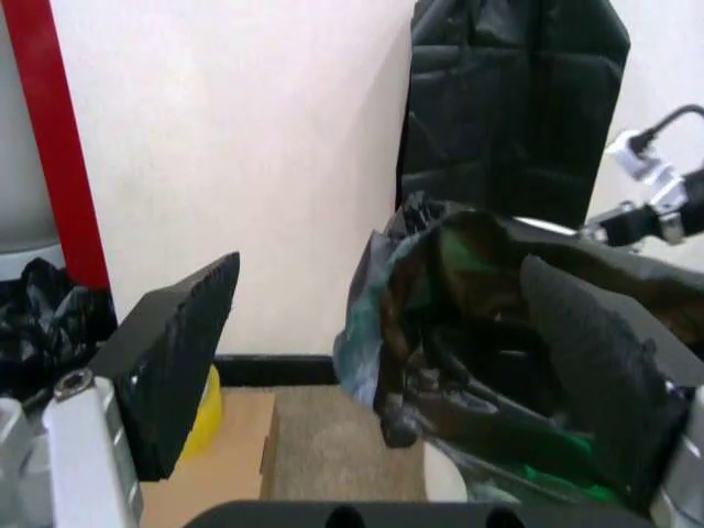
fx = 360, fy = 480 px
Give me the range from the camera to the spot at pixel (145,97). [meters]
0.488m
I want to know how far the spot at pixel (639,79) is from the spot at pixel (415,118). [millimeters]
348mm
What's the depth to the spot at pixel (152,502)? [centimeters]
42.4cm
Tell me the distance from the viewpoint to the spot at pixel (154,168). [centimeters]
52.2cm
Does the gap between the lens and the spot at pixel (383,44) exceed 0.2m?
Yes
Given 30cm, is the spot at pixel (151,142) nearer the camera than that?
No
